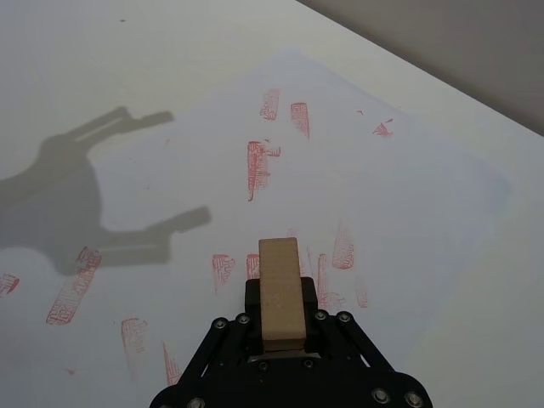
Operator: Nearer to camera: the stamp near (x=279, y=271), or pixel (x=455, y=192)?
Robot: The stamp near (x=279, y=271).
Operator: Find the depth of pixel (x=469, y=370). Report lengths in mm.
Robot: About 177mm.
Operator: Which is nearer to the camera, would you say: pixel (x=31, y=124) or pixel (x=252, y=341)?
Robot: Pixel (x=252, y=341).
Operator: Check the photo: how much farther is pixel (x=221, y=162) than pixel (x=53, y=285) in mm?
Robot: About 42mm.
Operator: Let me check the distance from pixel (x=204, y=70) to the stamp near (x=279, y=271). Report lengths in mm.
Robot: About 179mm.
